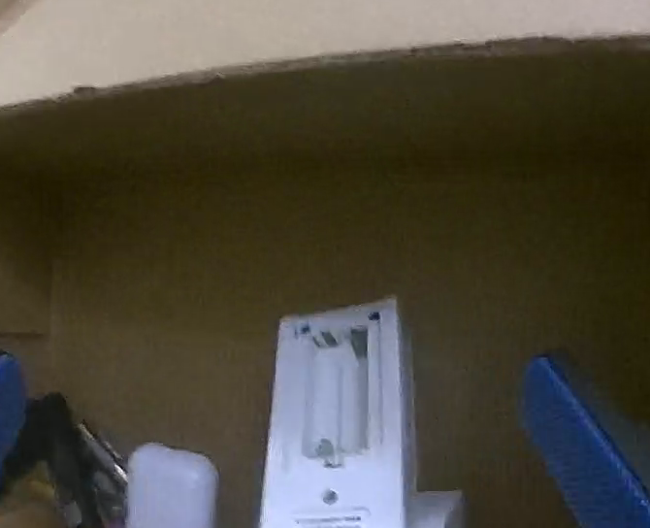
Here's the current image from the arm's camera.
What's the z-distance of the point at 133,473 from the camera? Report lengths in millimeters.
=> 231
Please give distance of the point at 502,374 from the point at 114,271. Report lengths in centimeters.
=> 17.5
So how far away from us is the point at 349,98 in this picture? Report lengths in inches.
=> 5.5
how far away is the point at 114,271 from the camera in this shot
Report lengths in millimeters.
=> 264
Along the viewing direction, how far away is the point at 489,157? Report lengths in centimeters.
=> 19.6
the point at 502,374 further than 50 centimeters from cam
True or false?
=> False
